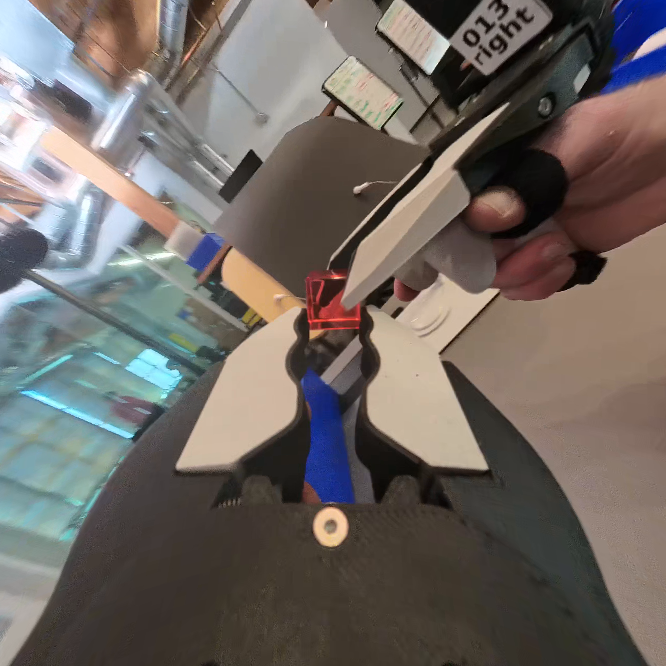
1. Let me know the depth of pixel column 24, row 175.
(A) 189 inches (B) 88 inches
(B)
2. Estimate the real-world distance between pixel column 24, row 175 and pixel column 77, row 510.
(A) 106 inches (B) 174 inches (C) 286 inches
(B)
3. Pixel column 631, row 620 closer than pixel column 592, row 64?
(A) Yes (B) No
(B)
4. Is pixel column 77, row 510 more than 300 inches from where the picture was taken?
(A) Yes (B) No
(B)
